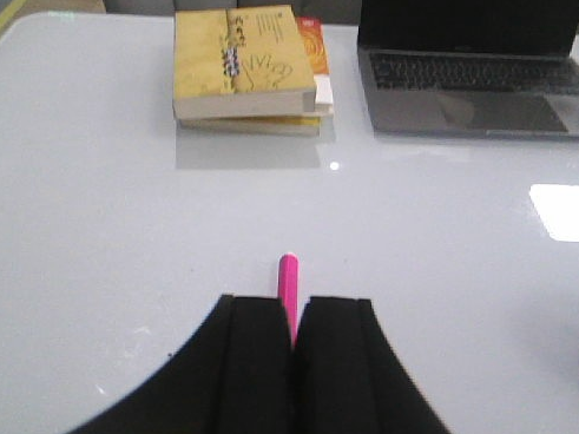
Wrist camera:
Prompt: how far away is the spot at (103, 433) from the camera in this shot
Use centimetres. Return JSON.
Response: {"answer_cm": 7.2}

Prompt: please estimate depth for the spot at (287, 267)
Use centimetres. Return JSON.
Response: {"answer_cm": 46.7}

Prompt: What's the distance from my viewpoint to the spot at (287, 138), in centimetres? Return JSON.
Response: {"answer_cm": 62.6}

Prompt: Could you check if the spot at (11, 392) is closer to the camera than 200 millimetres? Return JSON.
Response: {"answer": false}

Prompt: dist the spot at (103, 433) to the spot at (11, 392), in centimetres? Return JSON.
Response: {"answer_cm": 36.9}

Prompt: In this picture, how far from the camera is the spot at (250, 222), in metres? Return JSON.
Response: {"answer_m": 0.525}

